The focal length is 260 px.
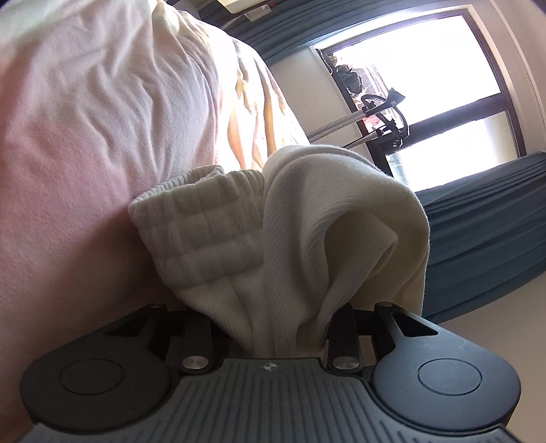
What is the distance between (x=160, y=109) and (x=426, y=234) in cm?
16.8

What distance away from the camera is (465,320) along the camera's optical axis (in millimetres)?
1628

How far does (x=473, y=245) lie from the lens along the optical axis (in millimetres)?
1473

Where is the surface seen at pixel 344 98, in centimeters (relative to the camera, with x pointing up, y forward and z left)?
(83.5, 145.9, -47.8)

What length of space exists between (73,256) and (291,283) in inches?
3.51

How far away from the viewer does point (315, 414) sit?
0.141ft

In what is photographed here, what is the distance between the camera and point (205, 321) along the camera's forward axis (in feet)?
0.277

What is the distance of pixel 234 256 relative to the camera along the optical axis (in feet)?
0.313

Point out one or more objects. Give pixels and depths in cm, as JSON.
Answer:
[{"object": "cream garment", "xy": [290, 222], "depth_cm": 9.1}, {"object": "bed", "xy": [85, 136], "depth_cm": 9.1}]

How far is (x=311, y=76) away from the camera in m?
1.454

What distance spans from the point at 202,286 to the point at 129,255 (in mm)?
46

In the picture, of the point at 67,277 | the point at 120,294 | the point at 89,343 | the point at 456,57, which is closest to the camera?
the point at 89,343

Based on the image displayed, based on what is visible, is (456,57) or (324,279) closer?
(324,279)

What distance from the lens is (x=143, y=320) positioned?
83mm

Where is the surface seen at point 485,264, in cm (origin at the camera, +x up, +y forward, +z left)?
(-30.4, 151.1, -174.6)

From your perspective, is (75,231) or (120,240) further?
(120,240)

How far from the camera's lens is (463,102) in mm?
1349
